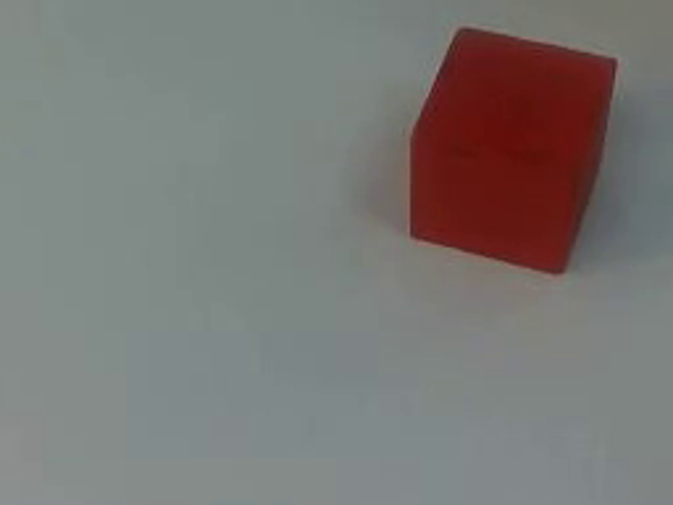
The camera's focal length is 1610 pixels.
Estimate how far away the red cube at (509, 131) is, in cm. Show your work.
Actual span ≈ 6.6 cm
Endpoints: (479, 255), (532, 43)
Apparent span = √((532 − 479)² + (255 − 43)²) = 219 px
Depth = focal length × actual span / apparent span = 1610 × 6.6 / 219 = 48.5 cm
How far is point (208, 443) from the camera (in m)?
0.461
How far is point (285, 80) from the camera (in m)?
0.554
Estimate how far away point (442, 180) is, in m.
0.478
